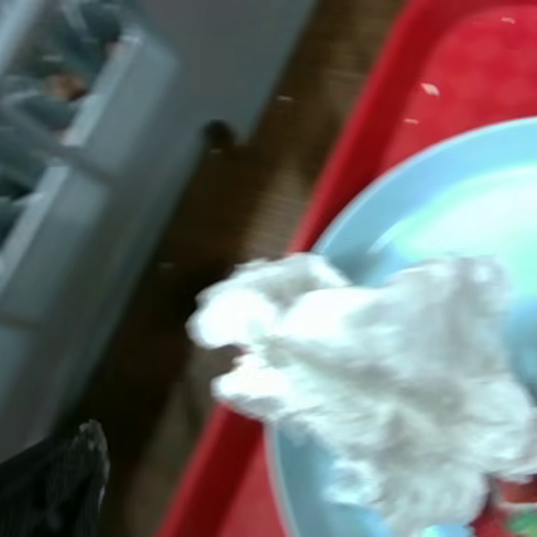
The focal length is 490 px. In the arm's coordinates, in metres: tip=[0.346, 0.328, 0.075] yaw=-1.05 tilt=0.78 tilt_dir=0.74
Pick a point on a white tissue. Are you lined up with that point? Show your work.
White tissue: at (370, 370)
Spot straight below the gripper: (355, 442)
Offset right in the picture ≈ 0.006 m
Offset up in the picture ≈ 0.017 m
Picture right, in the arm's axes = (cos(yaw), sin(yaw)) = (cos(-1.05), sin(-1.05)) = (0.498, -0.867)
Picture up, in the arm's axes = (-sin(yaw), cos(yaw)) = (0.867, 0.498)
Move = offset right · picture right + offset up · picture up = 0.006 · (0.498, -0.867) + 0.017 · (0.867, 0.498) = (0.018, 0.003) m
Target = tip + move = (0.346, 0.328) + (0.018, 0.003) = (0.364, 0.331) m
Length of the move = √(0.018² + 0.003²) = 0.018 m
Lined up (within 0.02 m)? 0.018 < 0.02, so yes
